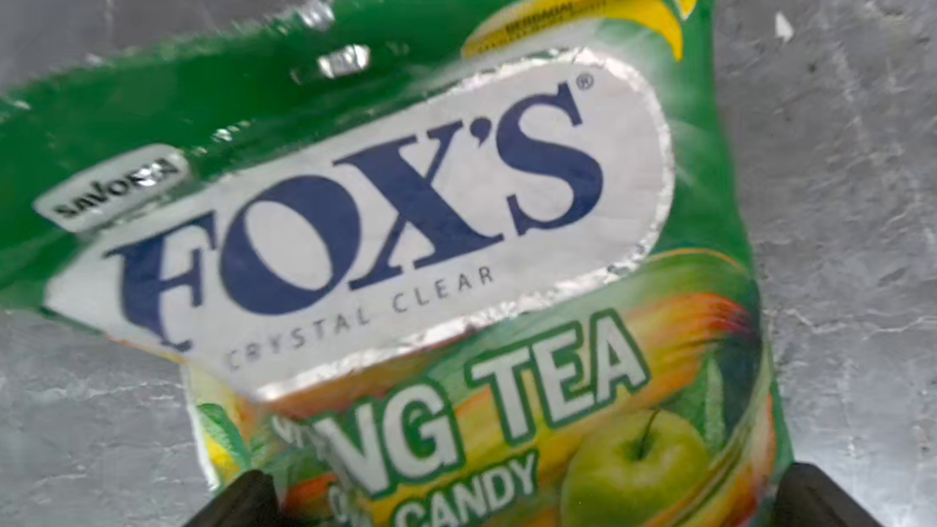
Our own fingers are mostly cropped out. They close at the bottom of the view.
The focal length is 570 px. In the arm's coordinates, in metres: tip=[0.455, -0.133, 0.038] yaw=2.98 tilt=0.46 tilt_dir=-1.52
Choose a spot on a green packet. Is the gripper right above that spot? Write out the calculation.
Green packet: pixel (546, 497)
Going straight down, the gripper lands at: (521, 511)
Gap right in the picture ≈ 0.005 m
Gap up in the picture ≈ 0.012 m
Picture right, in the arm's axes = (cos(yaw), sin(yaw)) = (cos(2.98), sin(2.98)) = (-0.987, 0.161)
Picture up, in the arm's axes = (-sin(yaw), cos(yaw)) = (-0.161, -0.987)
Move = gap right × picture right + gap up × picture up = 0.005 × (-0.987, 0.161) + 0.012 × (-0.161, -0.987) = (-0.007, -0.011) m
Goal = tip + move = (0.455, -0.133) + (-0.007, -0.011) = (0.448, -0.144) m
Distance to move = √((-0.007)² + (-0.011)²) = 0.013 m
Lined up (within 0.02 m)? 0.013 < 0.02, so yes
